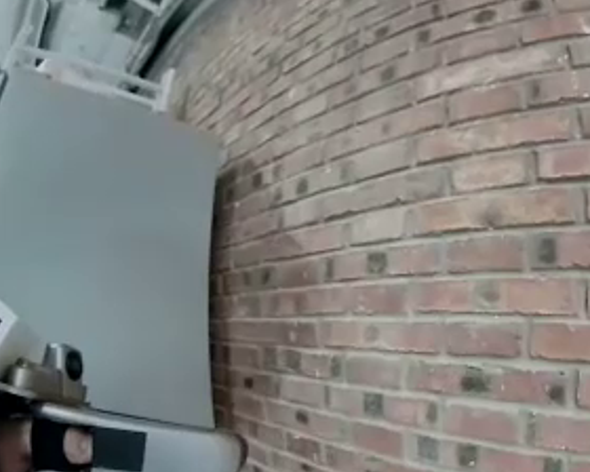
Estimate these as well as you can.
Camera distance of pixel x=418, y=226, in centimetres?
48.1 cm.
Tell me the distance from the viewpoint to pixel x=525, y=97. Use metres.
0.396 m.
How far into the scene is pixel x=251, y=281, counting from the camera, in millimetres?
798 mm.
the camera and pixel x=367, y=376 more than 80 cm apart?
No.
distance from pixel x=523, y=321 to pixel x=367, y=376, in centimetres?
27.8 cm.
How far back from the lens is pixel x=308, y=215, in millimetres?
678 mm.
